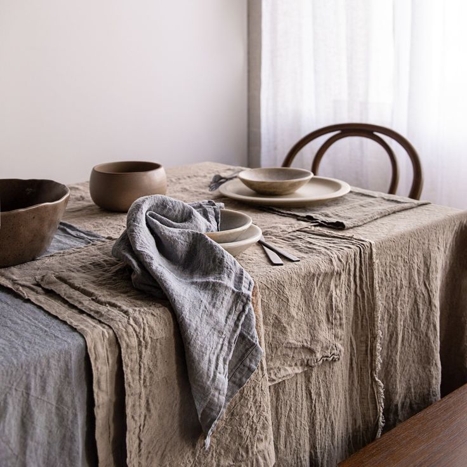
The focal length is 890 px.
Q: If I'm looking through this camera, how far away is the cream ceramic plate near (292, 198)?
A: 1.86 m
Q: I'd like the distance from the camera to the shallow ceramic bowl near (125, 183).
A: 1.80 m
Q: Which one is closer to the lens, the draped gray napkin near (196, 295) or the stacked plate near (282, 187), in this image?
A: The draped gray napkin
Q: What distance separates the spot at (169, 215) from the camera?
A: 1.56 m
